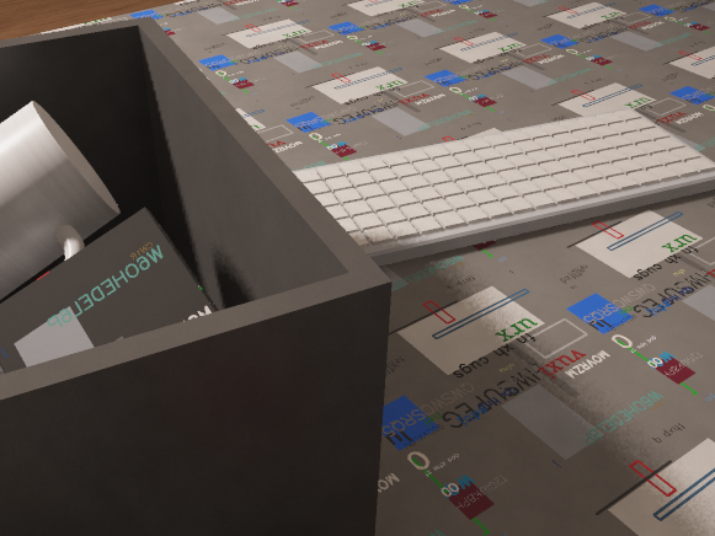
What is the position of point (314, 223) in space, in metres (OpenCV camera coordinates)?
(-0.017, -0.018, 0.335)

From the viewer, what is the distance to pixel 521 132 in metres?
0.734

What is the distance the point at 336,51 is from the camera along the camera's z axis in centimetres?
91.4

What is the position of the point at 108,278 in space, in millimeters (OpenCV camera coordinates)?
(-106, 4, 354)

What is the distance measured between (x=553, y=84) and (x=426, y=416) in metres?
0.484

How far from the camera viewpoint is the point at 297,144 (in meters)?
0.742

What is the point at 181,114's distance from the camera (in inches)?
18.40

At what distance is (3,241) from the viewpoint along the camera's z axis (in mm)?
393

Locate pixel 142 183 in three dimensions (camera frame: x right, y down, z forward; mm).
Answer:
(-146, -57, 564)

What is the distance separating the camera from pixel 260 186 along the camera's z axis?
1.233 ft

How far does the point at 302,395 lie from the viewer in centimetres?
31.6

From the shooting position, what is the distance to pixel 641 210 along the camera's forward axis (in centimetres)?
66.8

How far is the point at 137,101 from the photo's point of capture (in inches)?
20.87
